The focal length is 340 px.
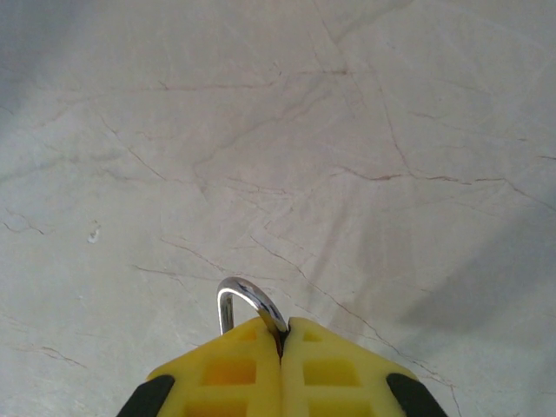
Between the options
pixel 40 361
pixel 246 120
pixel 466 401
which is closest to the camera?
pixel 466 401

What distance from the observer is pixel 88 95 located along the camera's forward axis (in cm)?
20.3

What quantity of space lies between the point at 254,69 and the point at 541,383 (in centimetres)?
18.2

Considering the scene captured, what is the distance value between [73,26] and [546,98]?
10.08 inches

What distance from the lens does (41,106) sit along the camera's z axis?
0.697ft

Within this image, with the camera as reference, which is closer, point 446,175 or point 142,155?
point 446,175

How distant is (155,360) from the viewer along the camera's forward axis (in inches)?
6.94

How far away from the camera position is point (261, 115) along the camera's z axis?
0.17m

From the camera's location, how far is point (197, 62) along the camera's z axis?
0.18 metres

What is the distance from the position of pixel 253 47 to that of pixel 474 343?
16.9cm

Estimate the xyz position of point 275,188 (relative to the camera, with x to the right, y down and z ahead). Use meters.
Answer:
(0.001, -0.010, 0.165)

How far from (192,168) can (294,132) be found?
5.7 centimetres

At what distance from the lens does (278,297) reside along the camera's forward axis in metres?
0.16

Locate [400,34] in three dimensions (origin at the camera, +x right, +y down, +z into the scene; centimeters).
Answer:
(5.8, -8.0, 15.4)

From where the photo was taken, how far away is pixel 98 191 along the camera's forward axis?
0.637 ft

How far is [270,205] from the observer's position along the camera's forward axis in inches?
6.48

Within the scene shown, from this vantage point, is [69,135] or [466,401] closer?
[466,401]

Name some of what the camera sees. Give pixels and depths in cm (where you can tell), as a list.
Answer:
- table (261, 130): 16.9 cm
- padlock (243, 296)
